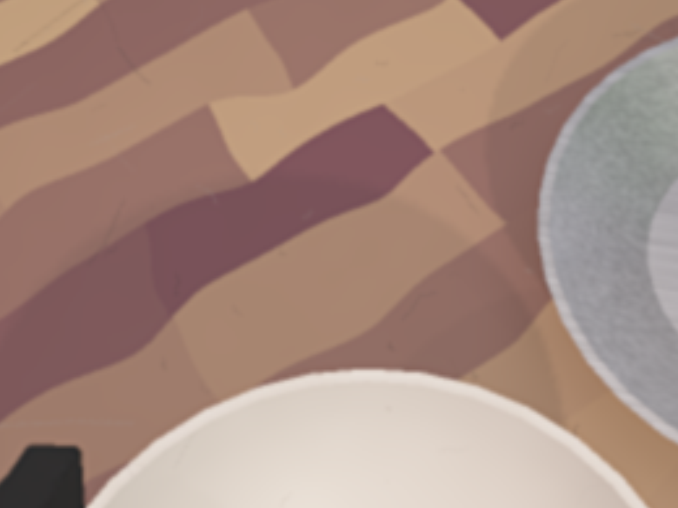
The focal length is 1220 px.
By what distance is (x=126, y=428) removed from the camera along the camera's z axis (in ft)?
1.122

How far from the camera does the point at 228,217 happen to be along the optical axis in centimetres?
37.4

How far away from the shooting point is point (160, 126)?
0.392 meters

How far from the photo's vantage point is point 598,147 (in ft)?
1.175

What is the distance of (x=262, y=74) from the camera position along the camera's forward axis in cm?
40.0

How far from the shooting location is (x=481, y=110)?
0.388 meters

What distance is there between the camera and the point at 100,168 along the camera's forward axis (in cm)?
38.6

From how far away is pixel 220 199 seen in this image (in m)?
0.377
